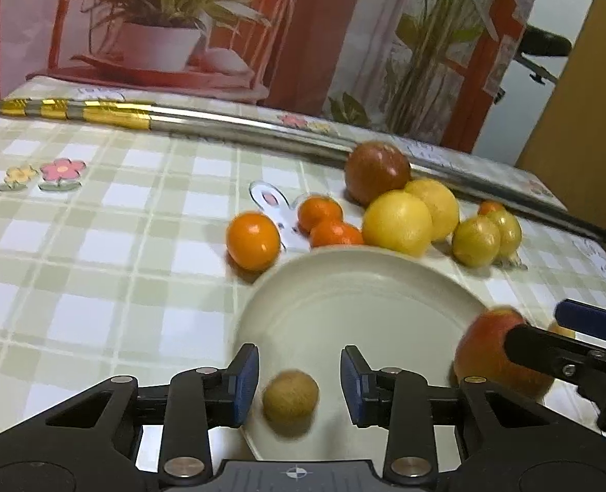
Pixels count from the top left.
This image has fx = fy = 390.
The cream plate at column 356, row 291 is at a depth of 26 centimeters.
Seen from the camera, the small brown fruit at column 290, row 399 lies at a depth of 17 centimeters.
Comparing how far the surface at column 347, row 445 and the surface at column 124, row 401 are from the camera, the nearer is the surface at column 124, row 401.
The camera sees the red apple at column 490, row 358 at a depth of 18 centimeters.
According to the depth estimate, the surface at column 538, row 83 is 87 centimeters from the camera.
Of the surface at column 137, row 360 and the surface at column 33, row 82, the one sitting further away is the surface at column 33, row 82.
